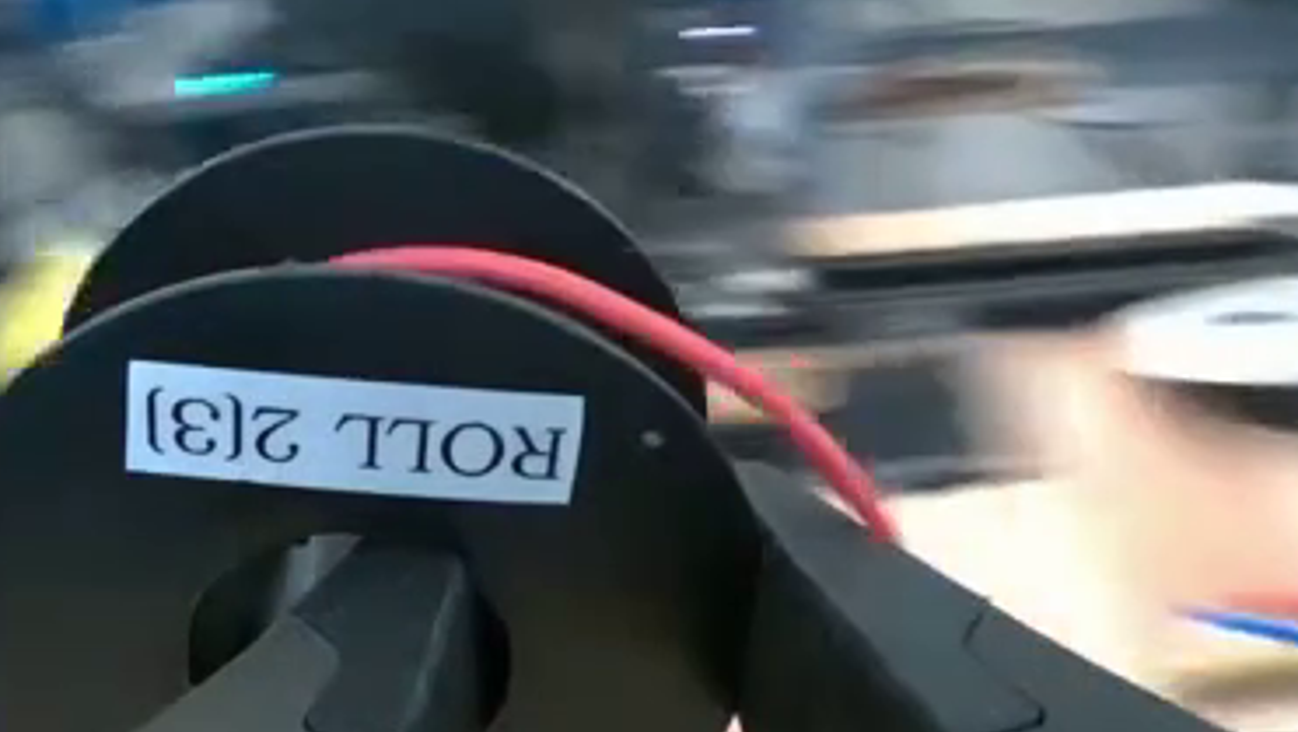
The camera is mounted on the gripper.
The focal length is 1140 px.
Tip to tip, the white label @ (225, 425) measures about 3.5 cm.
The range from the camera to the white label @ (225, 425) is 8.7 cm.
Taking depth into account, the white label @ (225, 425) and the labelled flange @ (78, 548) are 1.7 cm apart.
